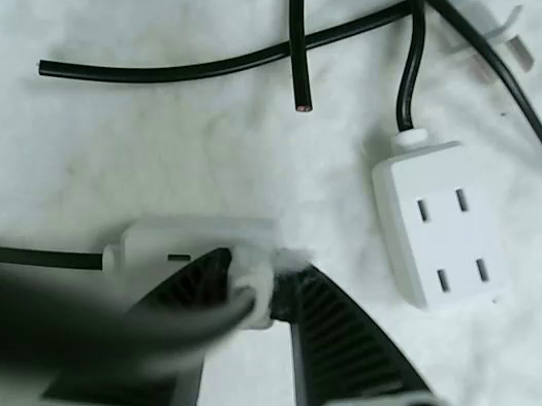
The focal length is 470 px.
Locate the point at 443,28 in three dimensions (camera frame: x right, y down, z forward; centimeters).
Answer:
(4.8, -4.9, 13.3)

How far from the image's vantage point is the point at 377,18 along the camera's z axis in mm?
131

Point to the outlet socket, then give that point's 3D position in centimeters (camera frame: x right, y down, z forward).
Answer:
(445, 231), at (4.6, 0.7, 12.5)

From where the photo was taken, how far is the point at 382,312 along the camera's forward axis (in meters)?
0.138

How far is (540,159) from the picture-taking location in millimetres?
135

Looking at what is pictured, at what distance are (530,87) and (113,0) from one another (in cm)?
11.9

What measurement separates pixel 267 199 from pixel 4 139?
0.078 m

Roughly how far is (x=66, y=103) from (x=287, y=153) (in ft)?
0.213

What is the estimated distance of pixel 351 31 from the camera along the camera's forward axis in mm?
131

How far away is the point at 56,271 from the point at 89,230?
15 mm

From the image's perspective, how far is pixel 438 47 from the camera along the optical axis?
13.3 cm

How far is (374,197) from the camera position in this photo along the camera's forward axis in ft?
0.446

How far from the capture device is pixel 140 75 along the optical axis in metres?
0.130

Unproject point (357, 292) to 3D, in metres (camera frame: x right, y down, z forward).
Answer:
(0.025, 0.026, 0.138)

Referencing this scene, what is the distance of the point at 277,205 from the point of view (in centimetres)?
13.6
